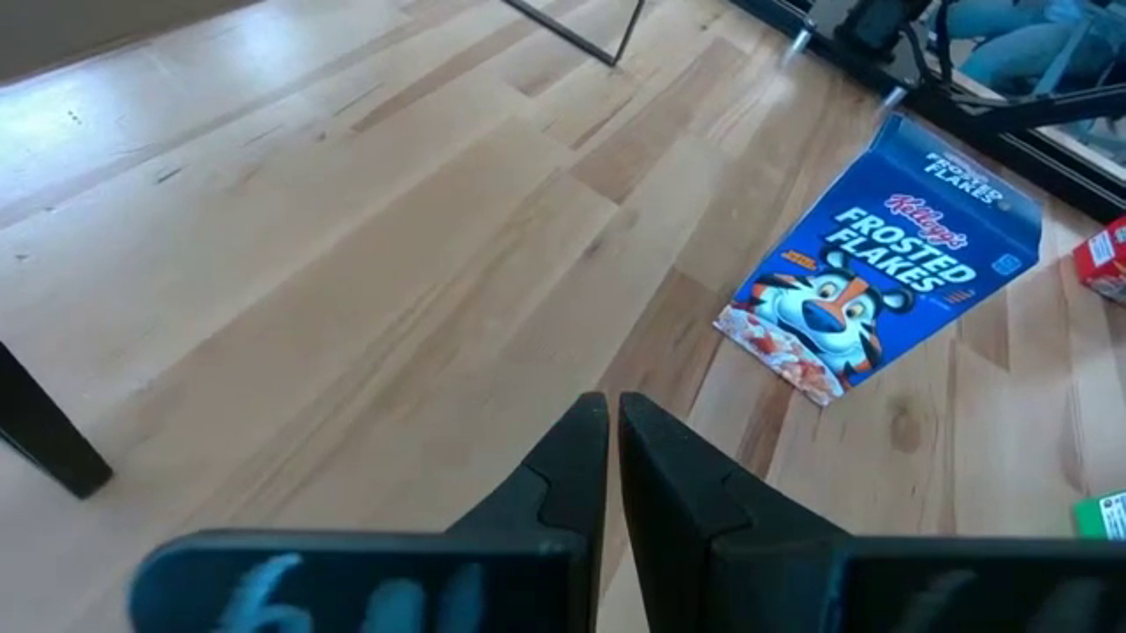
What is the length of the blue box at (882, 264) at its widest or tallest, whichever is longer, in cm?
around 12 cm

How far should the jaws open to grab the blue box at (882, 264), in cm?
around 7 cm

